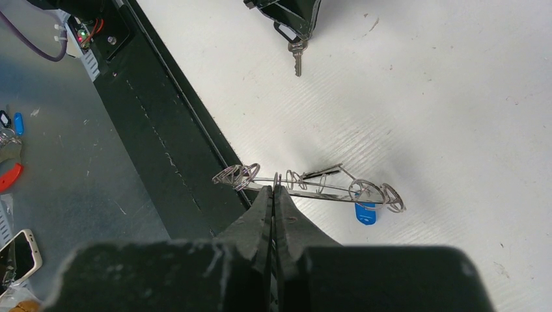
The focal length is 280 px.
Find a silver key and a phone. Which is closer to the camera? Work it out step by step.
Silver key: at (295, 48), depth ≈ 35.7 cm
Phone: at (19, 249), depth ≈ 51.7 cm
Compare the depths: 35.7 < 51.7
Closer: silver key
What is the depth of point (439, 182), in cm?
29.6
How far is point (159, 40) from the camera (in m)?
0.44
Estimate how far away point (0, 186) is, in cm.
55.8
